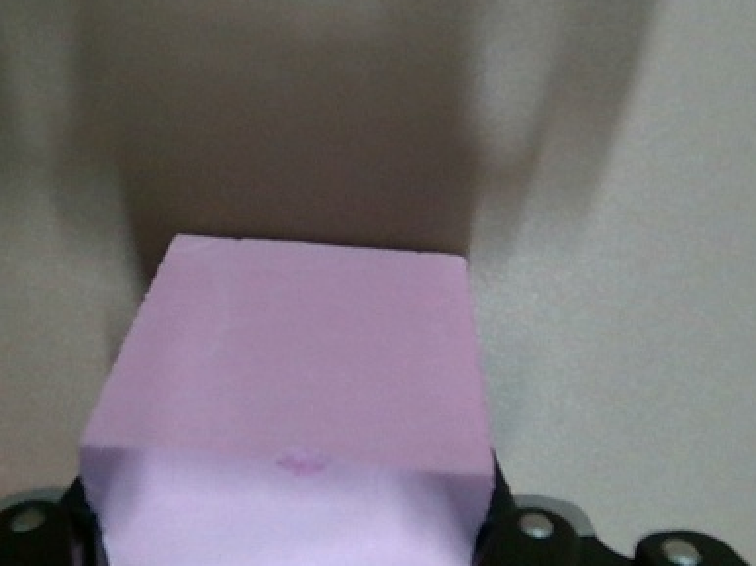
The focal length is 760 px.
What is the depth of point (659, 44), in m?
0.14
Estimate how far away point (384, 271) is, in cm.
15.0
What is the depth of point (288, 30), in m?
0.14
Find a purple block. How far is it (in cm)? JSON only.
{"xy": [286, 457], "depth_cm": 10.7}
